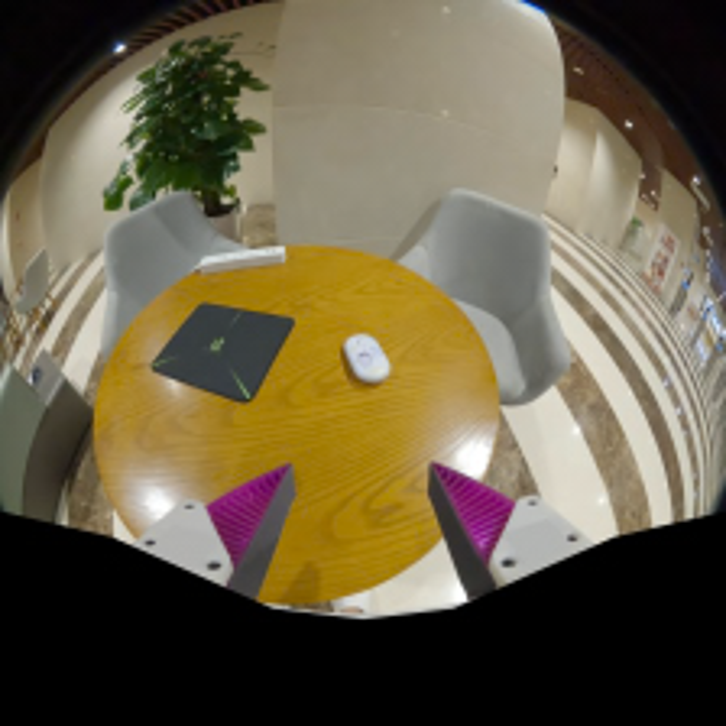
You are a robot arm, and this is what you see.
When you look at this picture and think about how far things are from the camera, which would you say is nearer, the small white mouse at [367, 358] or the round wooden table at [325, 439]?
The round wooden table
Any idea how far the round wooden table at [325, 439] is from the small white mouse at [367, 358]? Roughly is fine. Spell it out.
One hundred forty-six millimetres
So how much further back is the point at [273, 179] than the point at [539, 552], then? Roughly is fine. Spell it out.
Eight hundred fifteen millimetres
